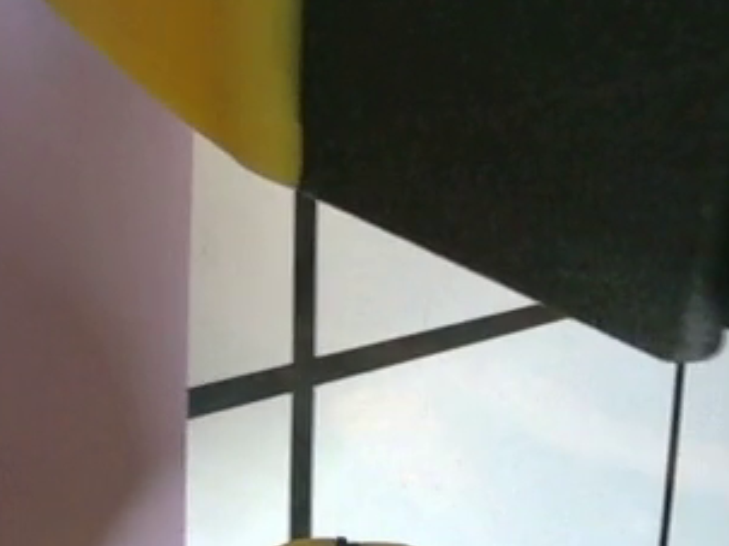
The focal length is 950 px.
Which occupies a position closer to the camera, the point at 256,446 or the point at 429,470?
the point at 256,446

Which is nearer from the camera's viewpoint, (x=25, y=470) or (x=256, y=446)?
(x=25, y=470)

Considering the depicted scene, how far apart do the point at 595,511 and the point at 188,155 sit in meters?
0.115

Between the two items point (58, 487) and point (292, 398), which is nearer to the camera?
point (58, 487)

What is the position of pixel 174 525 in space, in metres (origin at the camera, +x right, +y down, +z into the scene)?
(-0.023, 0.031, 0.116)

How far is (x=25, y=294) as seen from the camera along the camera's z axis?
3.85 inches

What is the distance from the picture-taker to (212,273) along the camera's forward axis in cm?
11.3

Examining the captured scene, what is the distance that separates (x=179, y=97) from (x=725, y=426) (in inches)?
6.98

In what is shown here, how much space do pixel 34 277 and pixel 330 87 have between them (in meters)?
0.046

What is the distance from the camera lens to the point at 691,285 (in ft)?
0.223

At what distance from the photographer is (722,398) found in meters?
0.212

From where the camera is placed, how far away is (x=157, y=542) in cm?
11.5

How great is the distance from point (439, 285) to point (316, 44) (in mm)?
78

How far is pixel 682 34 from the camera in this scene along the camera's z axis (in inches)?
2.41

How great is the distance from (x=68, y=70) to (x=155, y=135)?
0.48 inches

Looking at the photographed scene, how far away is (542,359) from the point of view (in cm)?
16.3

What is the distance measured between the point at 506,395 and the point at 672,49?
0.336 feet

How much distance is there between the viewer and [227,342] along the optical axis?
117 mm

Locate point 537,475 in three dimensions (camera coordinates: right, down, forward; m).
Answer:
(0.030, 0.035, 0.168)

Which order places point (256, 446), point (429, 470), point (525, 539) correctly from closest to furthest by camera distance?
point (256, 446) → point (429, 470) → point (525, 539)

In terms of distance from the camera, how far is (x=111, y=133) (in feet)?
0.332

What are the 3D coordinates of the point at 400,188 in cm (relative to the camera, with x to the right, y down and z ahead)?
(0.3, -0.6, 6.9)

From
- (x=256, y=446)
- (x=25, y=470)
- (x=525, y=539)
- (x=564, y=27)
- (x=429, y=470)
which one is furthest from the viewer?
(x=525, y=539)
